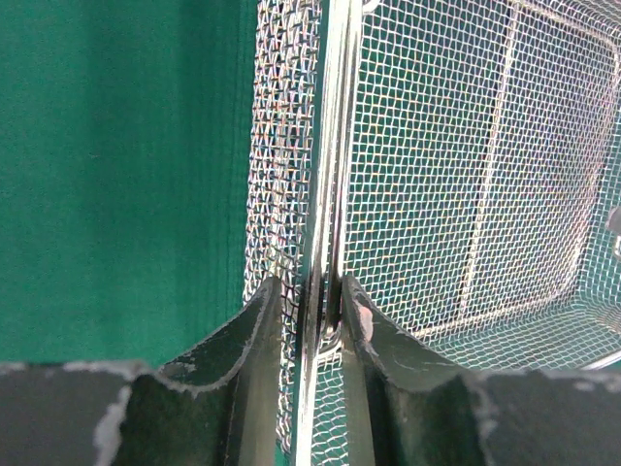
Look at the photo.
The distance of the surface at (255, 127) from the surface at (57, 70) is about 7.0 cm.
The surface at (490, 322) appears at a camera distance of 31.2 cm.
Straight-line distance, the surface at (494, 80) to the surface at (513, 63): 2.1 cm.
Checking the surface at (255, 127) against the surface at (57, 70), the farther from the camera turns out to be the surface at (255, 127).
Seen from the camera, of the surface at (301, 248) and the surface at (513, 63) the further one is the surface at (513, 63).
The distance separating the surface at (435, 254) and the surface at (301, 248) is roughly 15.8 cm.
